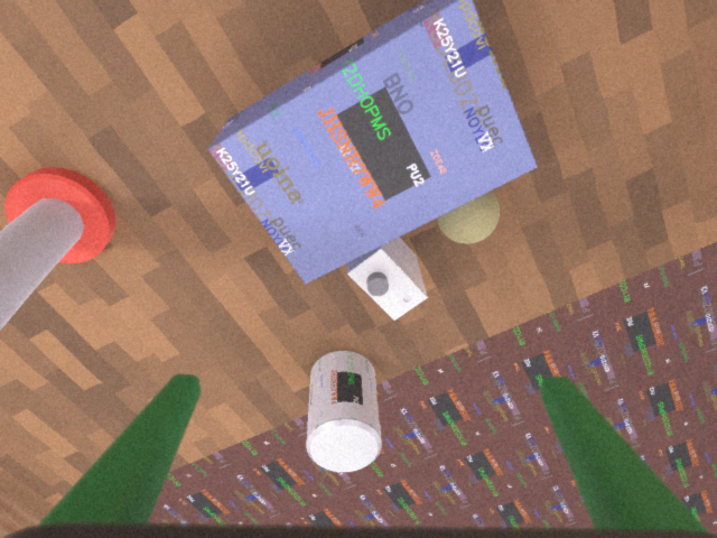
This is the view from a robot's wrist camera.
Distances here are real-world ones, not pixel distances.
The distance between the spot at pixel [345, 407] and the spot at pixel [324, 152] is 25 cm.
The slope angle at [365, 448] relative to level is 0 deg.
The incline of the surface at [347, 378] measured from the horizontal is 90 deg.
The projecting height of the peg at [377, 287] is 1 cm.
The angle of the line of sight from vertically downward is 30 deg.
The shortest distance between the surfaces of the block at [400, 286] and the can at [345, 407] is 10 cm.
